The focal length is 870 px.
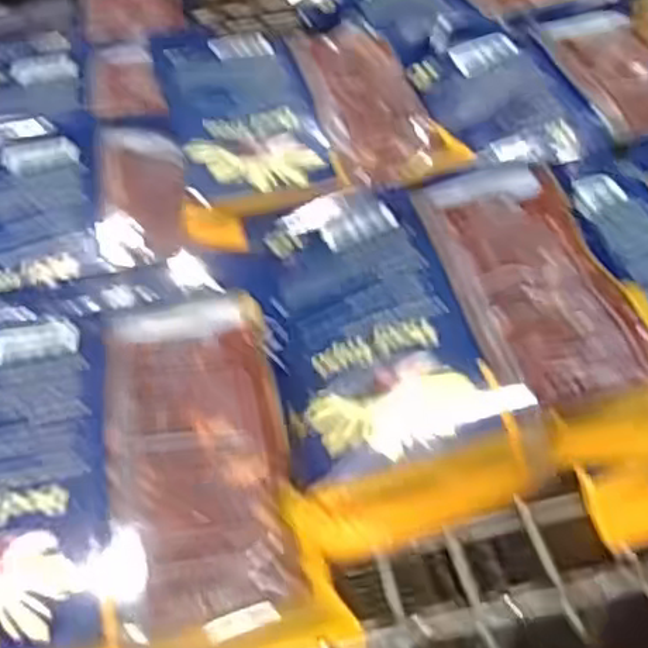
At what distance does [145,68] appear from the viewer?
1.518 feet

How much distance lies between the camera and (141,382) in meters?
0.320

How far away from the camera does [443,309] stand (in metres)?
0.332

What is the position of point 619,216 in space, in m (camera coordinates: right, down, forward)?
(0.120, -0.045, 0.361)

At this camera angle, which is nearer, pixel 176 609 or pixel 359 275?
pixel 176 609

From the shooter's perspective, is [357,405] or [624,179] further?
[624,179]

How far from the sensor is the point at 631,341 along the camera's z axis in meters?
0.313

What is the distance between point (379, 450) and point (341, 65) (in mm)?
228

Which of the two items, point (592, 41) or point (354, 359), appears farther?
point (592, 41)

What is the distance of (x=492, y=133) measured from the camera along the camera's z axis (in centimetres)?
42.2

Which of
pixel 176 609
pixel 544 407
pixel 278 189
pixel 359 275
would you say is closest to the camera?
pixel 176 609

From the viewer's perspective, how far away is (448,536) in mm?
307

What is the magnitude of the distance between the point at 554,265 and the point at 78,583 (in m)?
0.201

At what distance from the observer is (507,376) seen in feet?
1.018

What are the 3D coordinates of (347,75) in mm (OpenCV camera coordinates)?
(12, -130, 445)

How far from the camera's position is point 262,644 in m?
0.278

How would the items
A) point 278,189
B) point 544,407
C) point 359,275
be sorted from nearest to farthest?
1. point 544,407
2. point 359,275
3. point 278,189

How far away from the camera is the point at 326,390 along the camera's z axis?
0.327 metres

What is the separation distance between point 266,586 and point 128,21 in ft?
1.210

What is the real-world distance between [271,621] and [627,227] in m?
0.203

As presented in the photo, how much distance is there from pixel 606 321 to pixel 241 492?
0.458 feet

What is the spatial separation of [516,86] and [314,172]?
0.113 meters

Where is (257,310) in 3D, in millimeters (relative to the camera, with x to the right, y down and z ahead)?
(-27, -6, 352)
